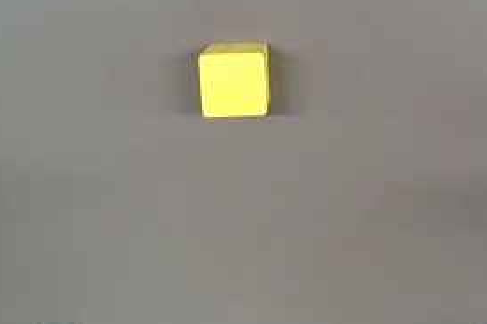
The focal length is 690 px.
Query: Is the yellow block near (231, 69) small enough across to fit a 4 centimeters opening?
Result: no
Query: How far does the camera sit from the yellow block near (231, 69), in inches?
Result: 20.3 inches
